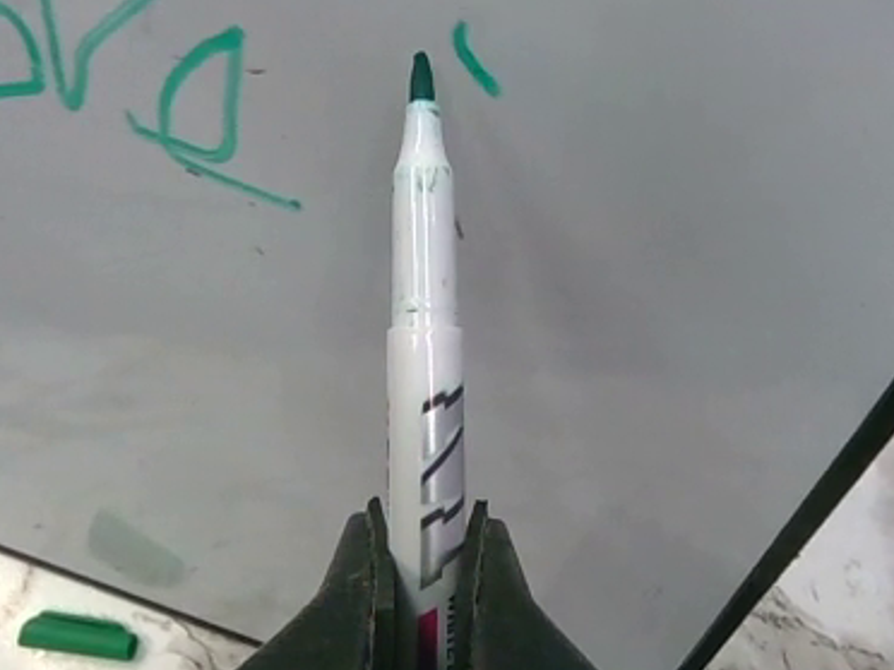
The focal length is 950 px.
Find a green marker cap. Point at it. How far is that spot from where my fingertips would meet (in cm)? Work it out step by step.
Where the fingertips would meet: at (441, 543), depth ≈ 14.9 cm
Green marker cap: at (80, 637), depth ≈ 34.8 cm
Forward = object depth − fingertip depth = 34.8 − 14.9 = 19.9 cm
Right of the fingertips ≈ -14.2 cm
Down from the fingertips ≈ 6.2 cm
Straight-line distance = √(forward² + right² + down²) = √(19.9² + (-14.2)² + 6.2²) = 25.2 cm
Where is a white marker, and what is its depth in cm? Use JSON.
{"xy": [421, 318], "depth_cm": 12.1}
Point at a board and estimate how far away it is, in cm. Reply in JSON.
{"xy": [714, 270], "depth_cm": 14.6}
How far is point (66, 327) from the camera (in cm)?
22.2
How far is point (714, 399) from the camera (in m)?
0.169
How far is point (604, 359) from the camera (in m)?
0.170
